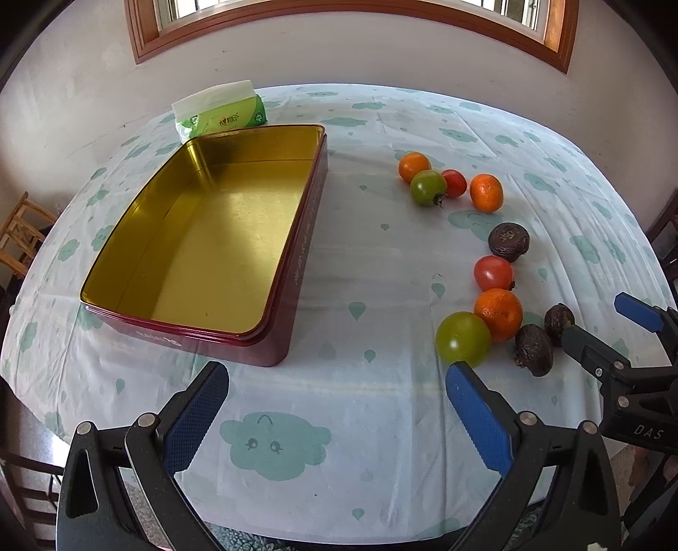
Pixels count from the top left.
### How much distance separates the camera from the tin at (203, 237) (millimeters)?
Approximately 220 millimeters.

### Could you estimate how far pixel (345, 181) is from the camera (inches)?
Approximately 10.2 inches.

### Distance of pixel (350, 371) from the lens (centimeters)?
Approximately 15.8 centimeters.

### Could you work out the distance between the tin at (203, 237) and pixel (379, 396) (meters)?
Approximately 0.202 meters.

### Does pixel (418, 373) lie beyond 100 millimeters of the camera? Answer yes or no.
Yes.

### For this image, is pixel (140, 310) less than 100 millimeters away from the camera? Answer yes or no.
No.

